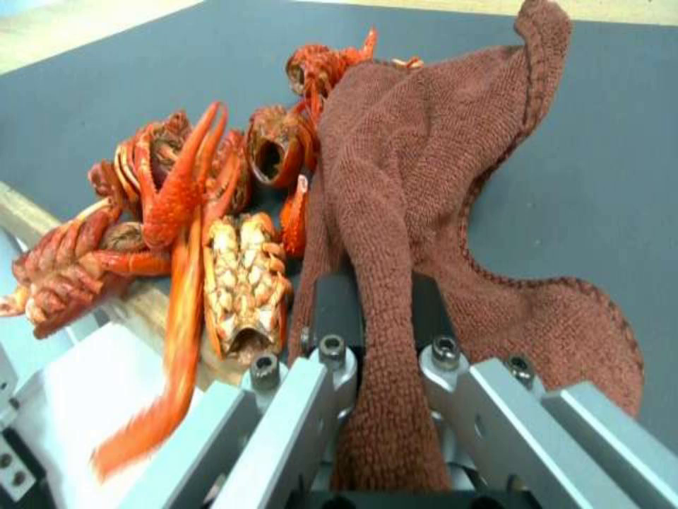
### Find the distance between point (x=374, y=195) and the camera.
Somewhere near 13.0 cm.

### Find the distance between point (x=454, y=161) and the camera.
Somewhere near 15.7 cm.

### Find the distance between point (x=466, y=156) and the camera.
Somewhere near 15.9 cm.

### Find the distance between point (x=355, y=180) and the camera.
Somewhere near 13.5 cm.

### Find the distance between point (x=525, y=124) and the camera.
Somewhere near 15.6 cm.

